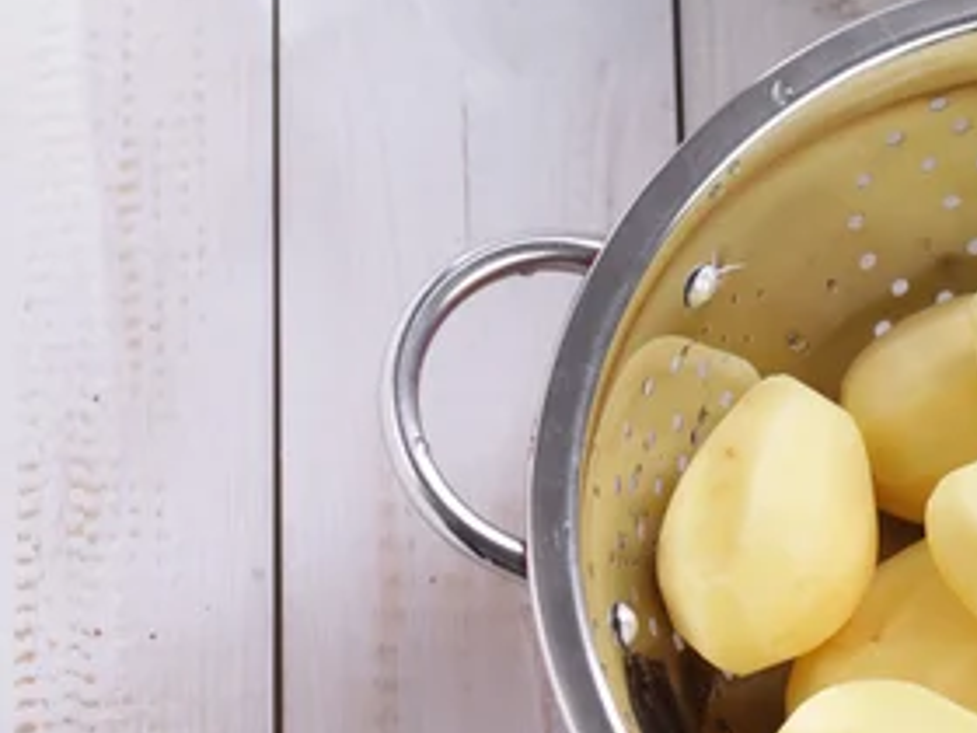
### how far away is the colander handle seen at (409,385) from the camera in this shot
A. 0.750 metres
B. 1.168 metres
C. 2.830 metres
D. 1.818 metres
A

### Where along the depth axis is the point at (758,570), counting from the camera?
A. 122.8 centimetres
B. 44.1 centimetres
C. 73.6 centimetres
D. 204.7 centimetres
C

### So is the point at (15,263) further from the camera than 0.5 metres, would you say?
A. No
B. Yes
B

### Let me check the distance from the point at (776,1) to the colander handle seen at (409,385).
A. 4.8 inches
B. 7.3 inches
B

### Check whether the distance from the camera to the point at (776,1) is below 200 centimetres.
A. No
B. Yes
B

